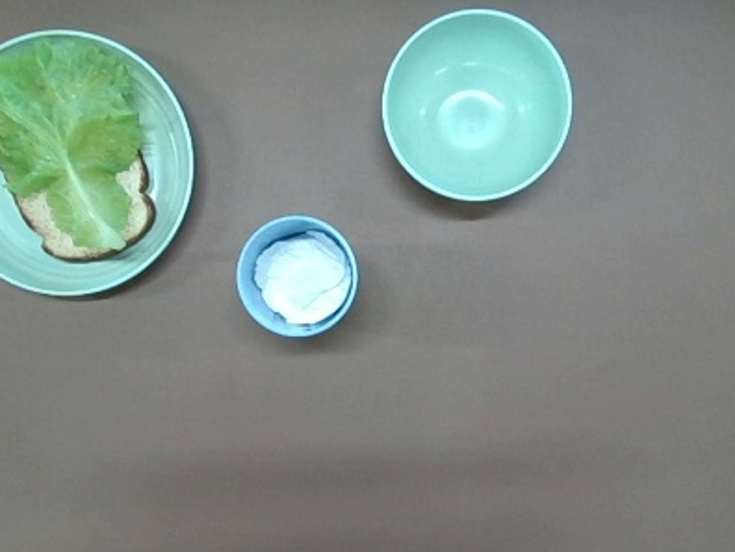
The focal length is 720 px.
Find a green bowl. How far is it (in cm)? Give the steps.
Location: (479, 90)
Endpoints: (477, 10), (477, 199)
Size in the image = 199 - 10 = 189 px
True size ≈ 13.2 cm
Distance = focal length * true size / size in the image = 720 * 13.2 / 189 = 50.3 cm
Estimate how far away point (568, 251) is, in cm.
57.1
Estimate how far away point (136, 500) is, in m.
0.587
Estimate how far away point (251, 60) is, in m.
0.564
